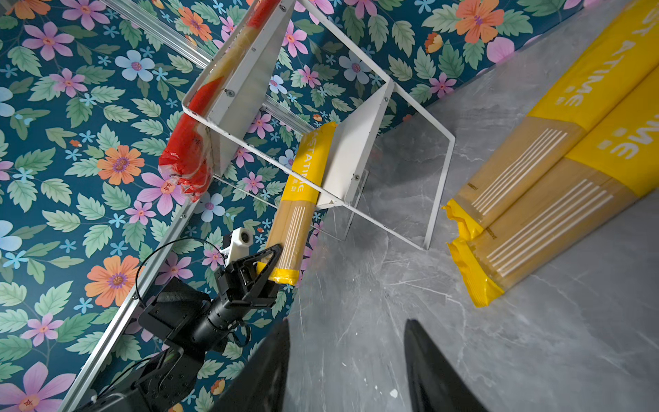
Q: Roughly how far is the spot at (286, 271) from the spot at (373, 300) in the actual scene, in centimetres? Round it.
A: 17
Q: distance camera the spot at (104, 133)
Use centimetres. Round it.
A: 62
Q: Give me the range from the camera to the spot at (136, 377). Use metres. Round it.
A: 0.33
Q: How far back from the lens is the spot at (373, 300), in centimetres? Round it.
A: 41
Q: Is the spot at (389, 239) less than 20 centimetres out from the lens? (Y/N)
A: N.
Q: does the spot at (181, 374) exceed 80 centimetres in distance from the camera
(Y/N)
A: N.
